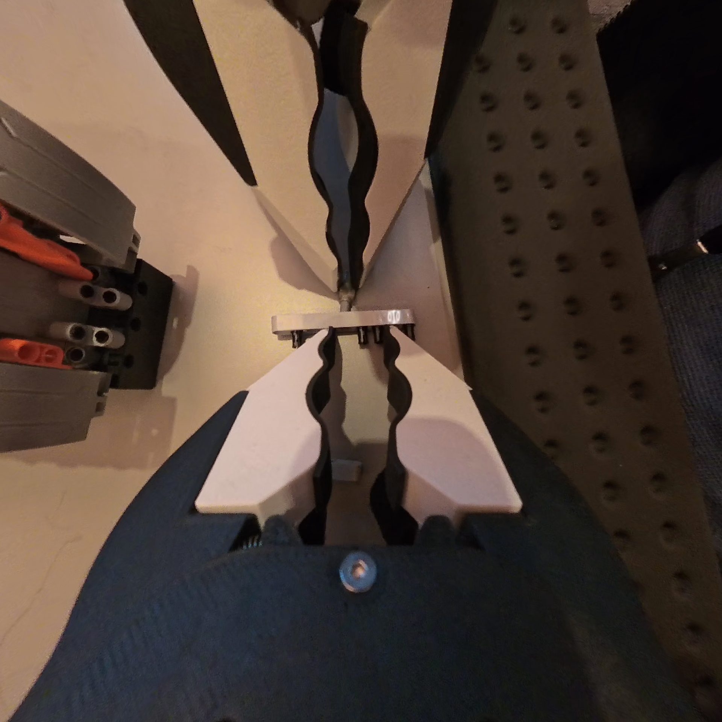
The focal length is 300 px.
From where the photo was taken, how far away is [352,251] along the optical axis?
137mm

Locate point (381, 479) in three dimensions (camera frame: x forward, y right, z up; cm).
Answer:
(15.1, 1.0, -5.9)

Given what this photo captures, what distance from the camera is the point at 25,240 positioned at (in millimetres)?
88

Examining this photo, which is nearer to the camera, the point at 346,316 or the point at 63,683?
the point at 63,683

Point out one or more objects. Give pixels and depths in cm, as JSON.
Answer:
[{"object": "light grey beam", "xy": [312, 322], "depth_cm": 15.0}, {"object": "dark studded baseplate", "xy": [547, 312], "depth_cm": 14.3}]

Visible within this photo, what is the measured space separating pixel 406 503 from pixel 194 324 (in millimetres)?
135

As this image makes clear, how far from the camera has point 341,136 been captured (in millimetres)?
168

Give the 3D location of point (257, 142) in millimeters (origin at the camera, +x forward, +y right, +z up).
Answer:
(90, -30, 64)

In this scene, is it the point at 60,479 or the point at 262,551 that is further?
the point at 60,479

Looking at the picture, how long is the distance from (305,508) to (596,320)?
155 millimetres

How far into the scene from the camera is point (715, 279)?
146 mm

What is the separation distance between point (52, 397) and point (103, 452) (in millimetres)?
67

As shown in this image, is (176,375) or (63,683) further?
(176,375)

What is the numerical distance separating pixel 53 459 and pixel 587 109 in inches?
12.43

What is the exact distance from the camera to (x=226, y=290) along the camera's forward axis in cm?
15.6

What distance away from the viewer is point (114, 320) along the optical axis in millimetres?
126

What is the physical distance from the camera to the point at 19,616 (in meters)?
0.14

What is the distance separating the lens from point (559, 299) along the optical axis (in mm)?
145
